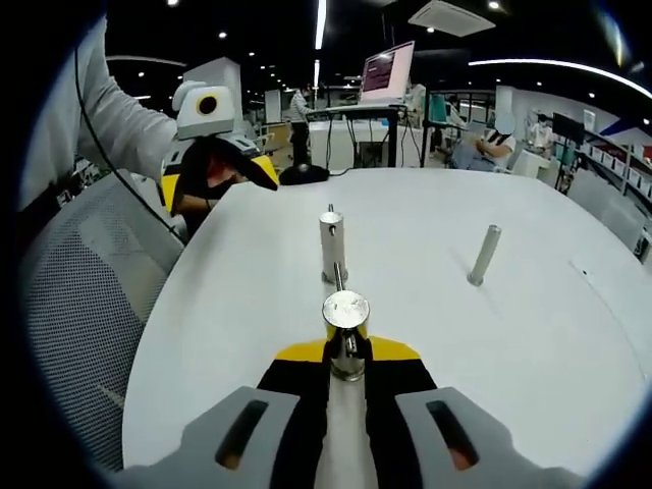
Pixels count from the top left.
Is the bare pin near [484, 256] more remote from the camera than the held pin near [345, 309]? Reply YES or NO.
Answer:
YES
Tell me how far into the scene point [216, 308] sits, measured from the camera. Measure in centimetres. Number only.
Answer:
17.1
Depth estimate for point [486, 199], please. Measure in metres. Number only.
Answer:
0.376
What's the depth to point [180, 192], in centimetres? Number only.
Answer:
16.7
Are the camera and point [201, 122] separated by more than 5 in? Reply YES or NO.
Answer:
YES
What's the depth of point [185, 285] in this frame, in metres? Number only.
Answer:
0.193
